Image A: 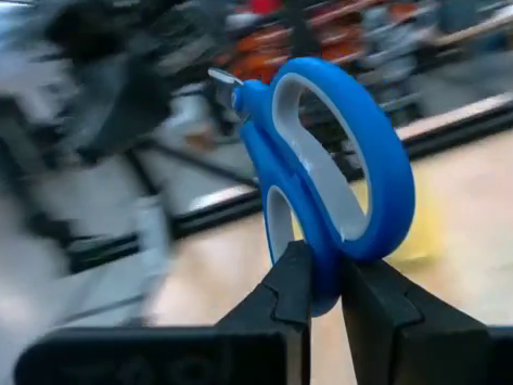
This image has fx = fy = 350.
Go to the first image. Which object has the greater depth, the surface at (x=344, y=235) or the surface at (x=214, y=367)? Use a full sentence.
Of the two, the surface at (x=344, y=235) and the surface at (x=214, y=367), the farther is the surface at (x=344, y=235).
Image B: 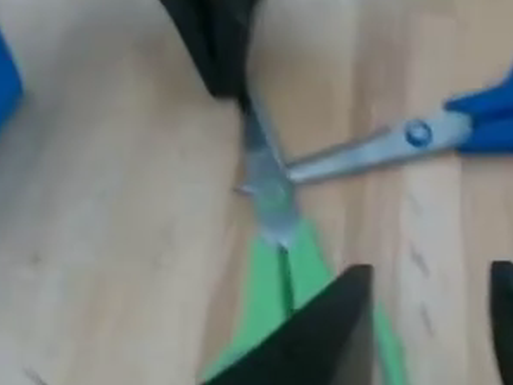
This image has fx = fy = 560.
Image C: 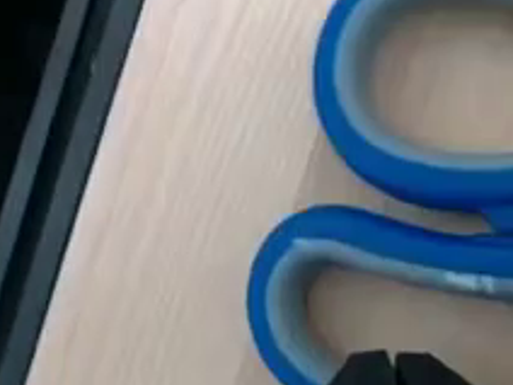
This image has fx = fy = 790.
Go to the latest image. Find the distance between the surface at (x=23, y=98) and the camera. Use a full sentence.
The surface at (x=23, y=98) lies at roughly 45.8 cm from the camera.
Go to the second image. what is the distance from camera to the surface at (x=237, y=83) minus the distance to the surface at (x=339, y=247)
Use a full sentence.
Taking the surface at (x=339, y=247) as the reference, the surface at (x=237, y=83) is farther away by 4.5 cm.
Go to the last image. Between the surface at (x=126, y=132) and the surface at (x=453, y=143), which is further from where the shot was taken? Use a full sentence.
Between the surface at (x=453, y=143) and the surface at (x=126, y=132), the more distant from the lens is the surface at (x=126, y=132).
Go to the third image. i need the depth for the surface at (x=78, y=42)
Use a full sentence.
In camera coordinates, the surface at (x=78, y=42) has a depth of 15.7 cm.
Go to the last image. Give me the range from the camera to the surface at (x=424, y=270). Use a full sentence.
The surface at (x=424, y=270) lies at roughly 10.4 cm from the camera.
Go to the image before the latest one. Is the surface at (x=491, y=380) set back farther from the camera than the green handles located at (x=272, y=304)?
Nope
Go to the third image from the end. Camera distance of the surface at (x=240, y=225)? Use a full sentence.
From where the picture was taken, the surface at (x=240, y=225) is about 67.8 cm away.
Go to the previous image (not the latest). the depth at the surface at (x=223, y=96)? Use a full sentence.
The surface at (x=223, y=96) has a depth from the camera of 26.3 cm.
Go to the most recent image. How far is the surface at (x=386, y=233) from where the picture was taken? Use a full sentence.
Relative to the camera, the surface at (x=386, y=233) sits at a depth of 10.8 cm.
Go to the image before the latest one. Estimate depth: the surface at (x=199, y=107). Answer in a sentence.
The distance from the camera to the surface at (x=199, y=107) comes out to 26.4 cm.
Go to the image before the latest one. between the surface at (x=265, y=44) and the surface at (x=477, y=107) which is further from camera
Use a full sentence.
Between the surface at (x=265, y=44) and the surface at (x=477, y=107), the object deeper in the scene is the surface at (x=265, y=44).
